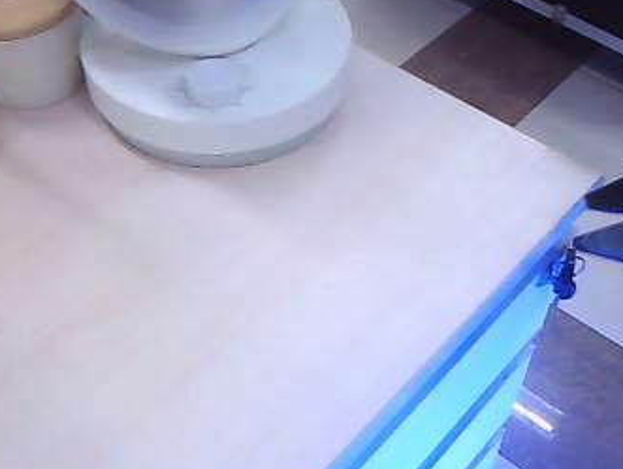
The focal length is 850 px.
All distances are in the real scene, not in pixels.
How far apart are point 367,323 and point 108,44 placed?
11.26 inches

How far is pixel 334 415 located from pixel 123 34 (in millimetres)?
306

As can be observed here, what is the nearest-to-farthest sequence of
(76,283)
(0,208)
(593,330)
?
(76,283)
(0,208)
(593,330)

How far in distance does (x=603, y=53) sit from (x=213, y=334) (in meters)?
1.694

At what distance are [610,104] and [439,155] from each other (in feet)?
4.460

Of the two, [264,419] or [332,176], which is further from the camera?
[332,176]

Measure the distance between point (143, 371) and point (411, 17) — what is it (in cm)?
168.8

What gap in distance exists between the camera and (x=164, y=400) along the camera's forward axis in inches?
19.99

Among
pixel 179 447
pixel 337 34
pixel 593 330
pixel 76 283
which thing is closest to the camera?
pixel 179 447

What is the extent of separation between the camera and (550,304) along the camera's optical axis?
0.731 meters

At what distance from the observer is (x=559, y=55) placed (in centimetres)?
197.7

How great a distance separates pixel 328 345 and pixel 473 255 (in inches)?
4.93

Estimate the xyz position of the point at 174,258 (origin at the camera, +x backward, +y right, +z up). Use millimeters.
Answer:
(-581, -93, -17)

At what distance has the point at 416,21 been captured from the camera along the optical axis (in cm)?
205.1

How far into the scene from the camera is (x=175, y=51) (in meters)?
0.621

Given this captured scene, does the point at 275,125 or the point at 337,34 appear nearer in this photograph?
the point at 275,125

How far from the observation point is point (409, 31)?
202.8 centimetres

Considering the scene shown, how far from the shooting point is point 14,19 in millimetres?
620

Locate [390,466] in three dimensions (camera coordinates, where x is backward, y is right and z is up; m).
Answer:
(-0.582, 0.055, -0.161)

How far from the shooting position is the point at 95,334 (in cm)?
53.9

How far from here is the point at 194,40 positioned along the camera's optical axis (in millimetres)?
621

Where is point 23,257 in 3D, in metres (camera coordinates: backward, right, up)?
(-0.581, -0.192, -0.016)
